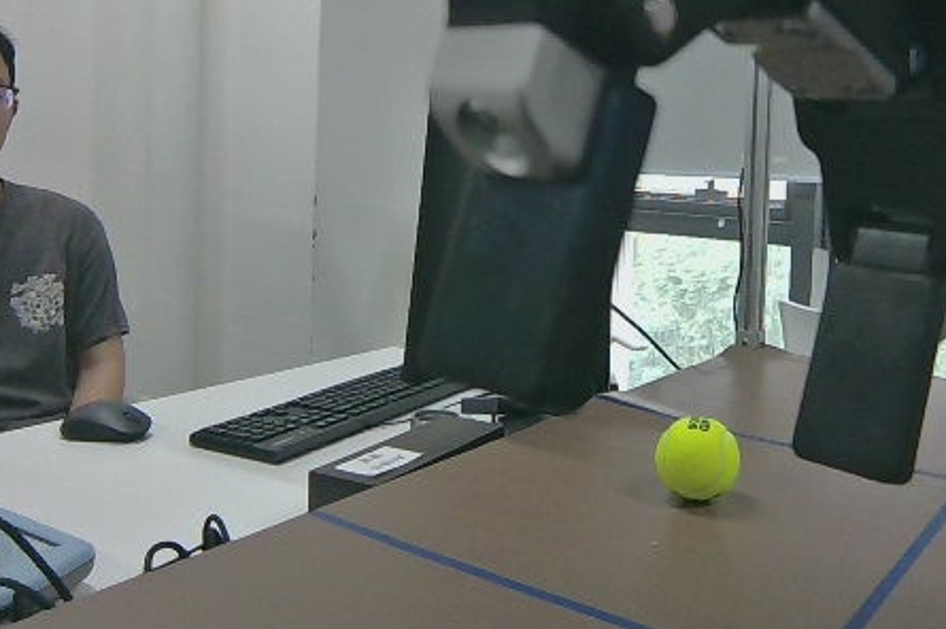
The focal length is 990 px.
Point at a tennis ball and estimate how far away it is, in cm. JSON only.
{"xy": [696, 457], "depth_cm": 78.4}
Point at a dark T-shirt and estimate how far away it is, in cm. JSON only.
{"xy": [26, 283], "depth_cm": 160.6}
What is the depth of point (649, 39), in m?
0.112
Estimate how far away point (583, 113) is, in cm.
10.9
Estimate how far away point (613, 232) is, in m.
0.115
